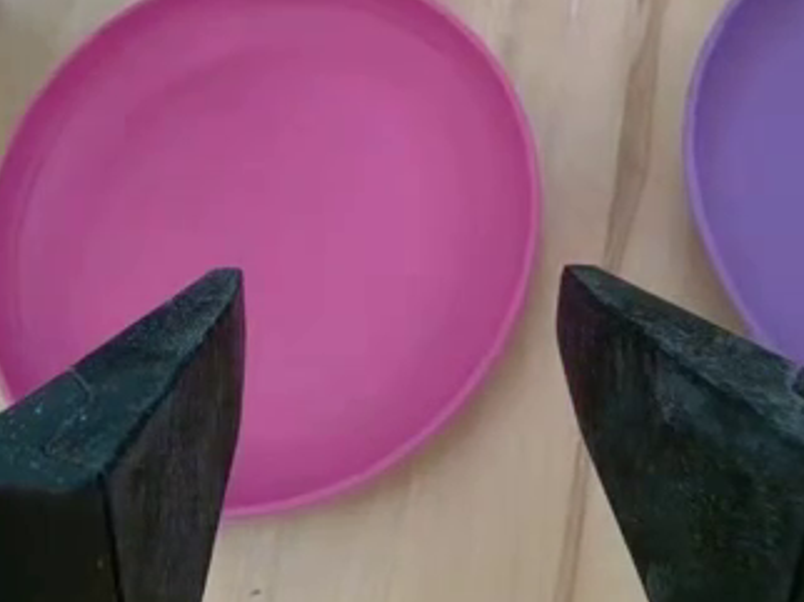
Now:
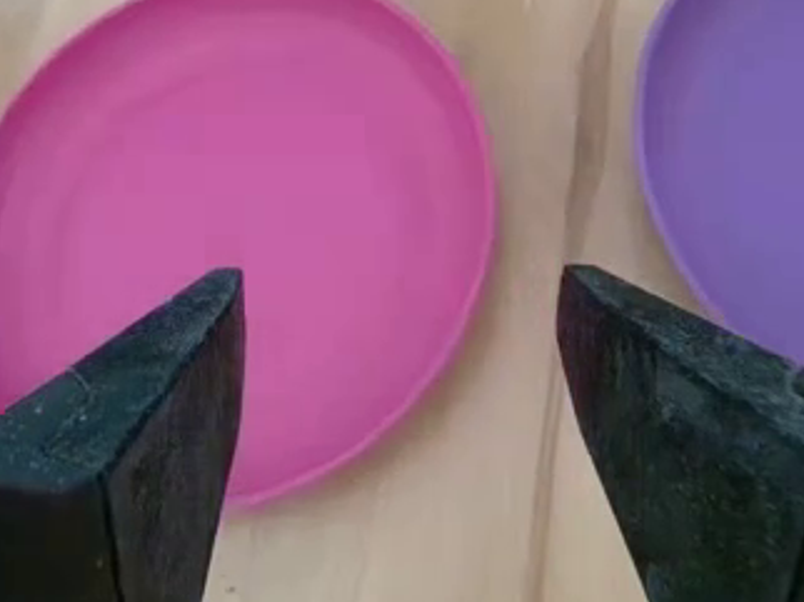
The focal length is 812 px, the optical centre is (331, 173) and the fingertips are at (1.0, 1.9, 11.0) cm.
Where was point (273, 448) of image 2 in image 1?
[307, 450]
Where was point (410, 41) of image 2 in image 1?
[454, 42]
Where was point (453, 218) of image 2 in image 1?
[494, 224]
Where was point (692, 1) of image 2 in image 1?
[748, 14]
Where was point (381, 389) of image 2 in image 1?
[419, 394]
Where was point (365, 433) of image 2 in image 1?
[404, 439]
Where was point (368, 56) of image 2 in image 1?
[408, 55]
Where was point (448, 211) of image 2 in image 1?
[489, 217]
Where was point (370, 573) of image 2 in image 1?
[400, 578]
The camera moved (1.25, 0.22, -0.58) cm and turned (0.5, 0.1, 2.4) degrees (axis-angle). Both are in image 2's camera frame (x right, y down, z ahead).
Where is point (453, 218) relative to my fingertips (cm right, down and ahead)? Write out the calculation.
Same point in image 1: (494, 224)
Lens distortion: small
Without the rotation = (494, 224) rotated by (-0.5, -0.1, -2.4) degrees = (495, 224)
Parallax in x = 495 - 453 = 42 px
Pixels from centre = 495 - 331 = 164 px
Depth = (focal length * move right - pixels from centre * move ahead) / parallax = (812 * 1.25 - 164 * (-0.58)) / 42 = (1015 - (-95.12)) / 42 = 1110.12 / 42 = 26.4 cm
Right of the camera = (x - centre x) * depth / focal length = (453 - 331) * 26.4 / 812 = 4.0 cm
Down from the camera = (y - centre y) * depth / focal length = (218 - 173) * 26.4 / 812 = 1.5 cm
Offset = (right, down, depth) - fingertips = (4.0, 1.5, 26.4) - (1.0, 1.9, 11.0) = (3.0, -0.4, 15.4) cm
Is that point where the fingertips would close? no
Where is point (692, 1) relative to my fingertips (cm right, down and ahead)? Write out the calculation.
Same point in image 1: (748, 14)
Lens distortion: small
Without the rotation = (748, 14) rotated by (-0.5, -0.1, -2.4) degrees = (739, 4)
Parallax in x = 739 - 692 = 47 px
Pixels from centre = 739 - 331 = 408 px
Depth = (focal length * move right - pixels from centre * move ahead) / parallax = (812 * 1.25 - 408 * (-0.58)) / 47 = (1015 - (-236.64)) / 47 = 1251.64 / 47 = 26.6 cm
Right of the camera = (x - centre x) * depth / focal length = (692 - 331) * 26.6 / 812 = 11.8 cm
Down from the camera = (y - centre y) * depth / focal length = (1 - 173) * 26.6 / 812 = -5.6 cm
Offset = (right, down, depth) - fingertips = (11.8, -5.6, 26.6) - (1.0, 1.9, 11.0) = (10.8, -7.5, 15.6) cm
Is that point where the fingertips would close? no
